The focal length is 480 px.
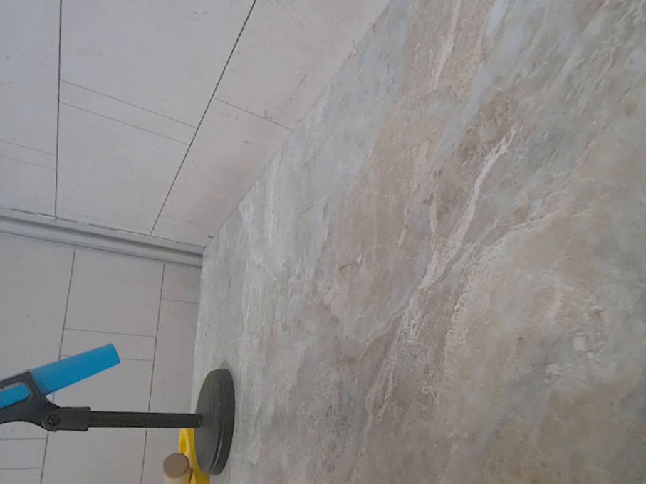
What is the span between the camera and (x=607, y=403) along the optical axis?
0.15m

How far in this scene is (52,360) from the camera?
0.82 meters

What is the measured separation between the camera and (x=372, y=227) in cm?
34.5

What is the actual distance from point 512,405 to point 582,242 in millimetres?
73

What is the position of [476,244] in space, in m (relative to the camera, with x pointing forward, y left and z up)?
(0.236, -0.079, -0.001)

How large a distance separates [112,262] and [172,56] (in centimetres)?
49.4

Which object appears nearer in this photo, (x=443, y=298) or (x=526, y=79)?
(x=526, y=79)

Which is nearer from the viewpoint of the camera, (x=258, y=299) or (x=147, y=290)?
(x=258, y=299)

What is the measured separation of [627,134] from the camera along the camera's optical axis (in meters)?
0.17

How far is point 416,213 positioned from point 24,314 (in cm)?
72.9

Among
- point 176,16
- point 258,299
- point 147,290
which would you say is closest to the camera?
point 176,16

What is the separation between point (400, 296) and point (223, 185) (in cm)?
44.5

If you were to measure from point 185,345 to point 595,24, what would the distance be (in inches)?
32.50

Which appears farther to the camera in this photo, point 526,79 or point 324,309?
point 324,309

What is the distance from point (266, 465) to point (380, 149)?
0.29m

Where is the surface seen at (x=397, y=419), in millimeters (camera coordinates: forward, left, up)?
(275, -44, -99)

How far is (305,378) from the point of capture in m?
0.41

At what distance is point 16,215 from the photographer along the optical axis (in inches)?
33.12

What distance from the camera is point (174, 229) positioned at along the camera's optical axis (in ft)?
2.78

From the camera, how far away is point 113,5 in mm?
447

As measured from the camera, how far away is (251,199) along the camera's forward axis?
2.145 ft

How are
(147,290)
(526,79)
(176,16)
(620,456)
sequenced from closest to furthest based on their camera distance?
(620,456)
(526,79)
(176,16)
(147,290)

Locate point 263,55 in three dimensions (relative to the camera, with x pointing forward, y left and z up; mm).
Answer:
(466, 44, 148)
